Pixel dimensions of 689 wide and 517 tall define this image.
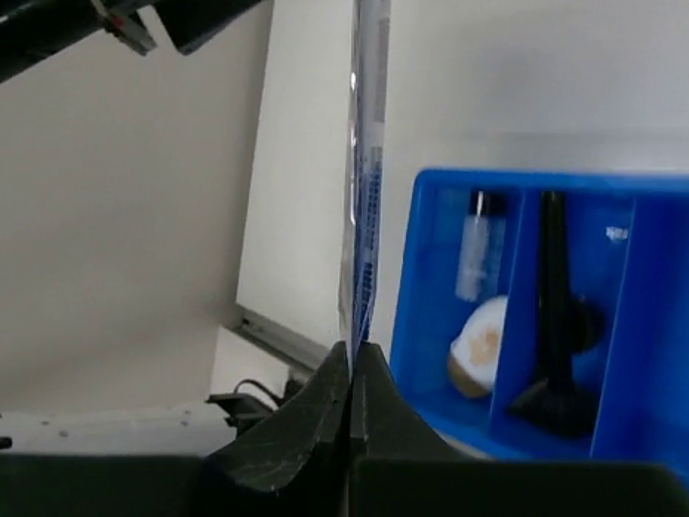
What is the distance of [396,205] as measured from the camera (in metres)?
0.604

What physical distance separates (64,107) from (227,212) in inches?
9.57

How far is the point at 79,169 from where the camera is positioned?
730mm

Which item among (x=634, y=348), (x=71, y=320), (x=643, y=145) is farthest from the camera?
(x=71, y=320)

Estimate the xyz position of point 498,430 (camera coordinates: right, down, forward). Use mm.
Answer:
(113, 126, 414)

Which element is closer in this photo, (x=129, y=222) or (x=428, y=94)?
(x=428, y=94)

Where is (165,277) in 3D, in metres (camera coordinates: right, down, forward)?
(-0.246, 0.027, 0.817)

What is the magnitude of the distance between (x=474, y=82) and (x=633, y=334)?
0.902ft

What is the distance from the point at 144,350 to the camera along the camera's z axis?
2.685 feet

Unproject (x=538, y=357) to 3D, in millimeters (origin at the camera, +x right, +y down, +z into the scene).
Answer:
(144, 74, 422)

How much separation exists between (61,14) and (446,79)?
331mm

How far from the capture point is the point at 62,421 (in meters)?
0.477

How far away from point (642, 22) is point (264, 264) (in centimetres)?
53.8

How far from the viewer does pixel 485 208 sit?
469 mm

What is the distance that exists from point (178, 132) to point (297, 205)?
0.634 ft

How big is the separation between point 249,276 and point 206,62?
293 mm

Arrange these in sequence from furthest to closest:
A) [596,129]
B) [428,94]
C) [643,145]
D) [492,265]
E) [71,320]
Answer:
[71,320], [428,94], [492,265], [596,129], [643,145]

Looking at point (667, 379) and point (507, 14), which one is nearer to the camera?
point (667, 379)

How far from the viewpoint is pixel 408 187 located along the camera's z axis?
0.591 meters

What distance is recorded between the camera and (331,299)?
26.90 inches

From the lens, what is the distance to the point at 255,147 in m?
0.850

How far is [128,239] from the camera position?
77.8cm

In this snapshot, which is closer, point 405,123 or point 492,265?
point 492,265
